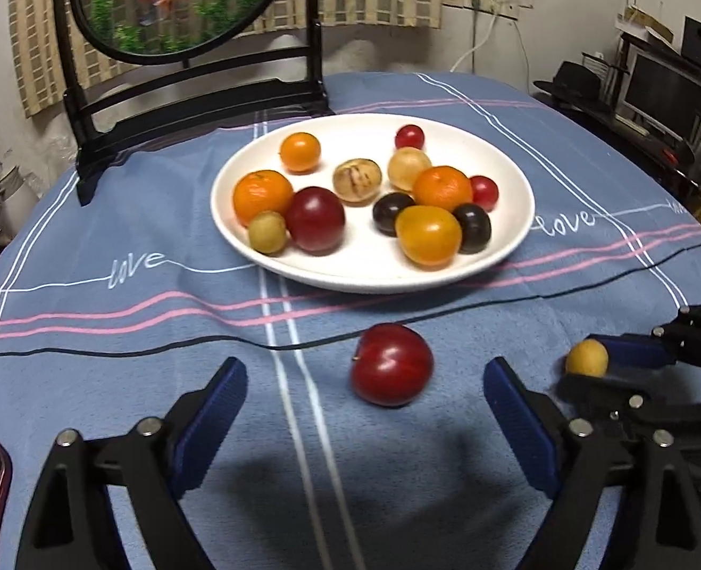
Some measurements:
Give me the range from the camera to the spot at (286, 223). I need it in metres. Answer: 0.199
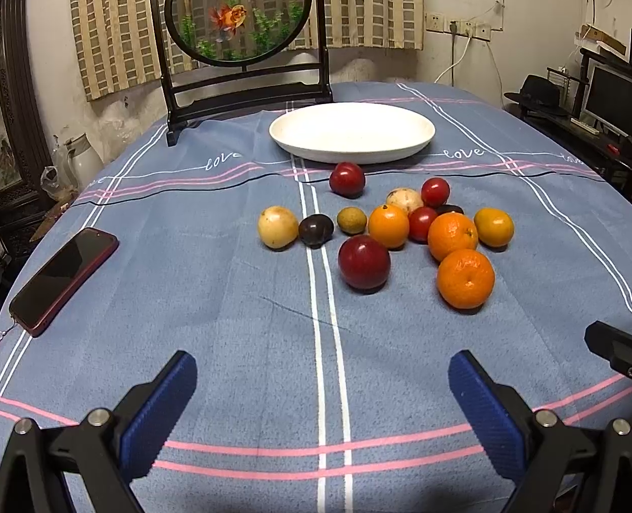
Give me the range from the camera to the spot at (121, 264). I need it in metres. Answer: 0.286
